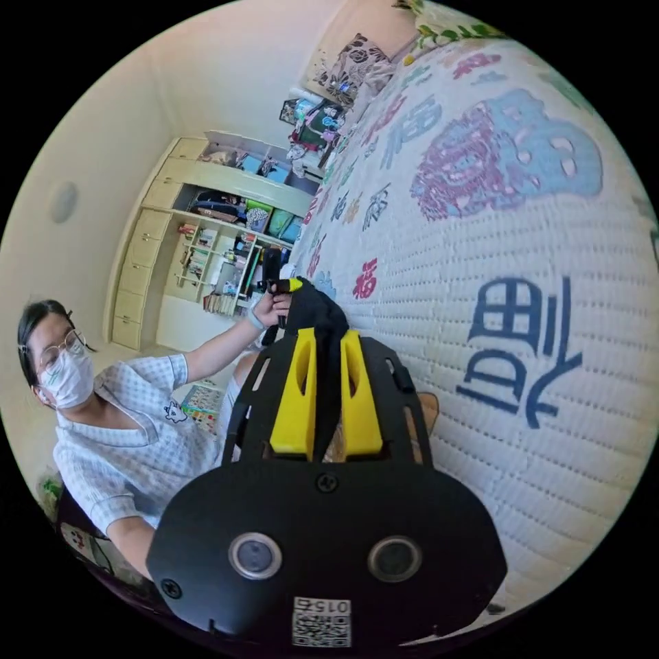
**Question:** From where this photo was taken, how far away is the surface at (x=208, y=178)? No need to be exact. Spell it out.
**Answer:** Six feet.

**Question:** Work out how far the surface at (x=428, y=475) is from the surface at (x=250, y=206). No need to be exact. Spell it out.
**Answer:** Ten feet.

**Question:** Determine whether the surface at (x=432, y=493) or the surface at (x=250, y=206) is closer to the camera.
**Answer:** The surface at (x=432, y=493).

